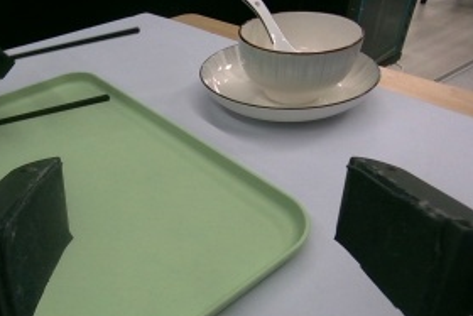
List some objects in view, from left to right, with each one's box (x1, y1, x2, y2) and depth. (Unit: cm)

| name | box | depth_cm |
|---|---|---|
| white saucer | [199, 46, 380, 122] | 41.0 |
| white bowl | [238, 12, 363, 103] | 36.6 |

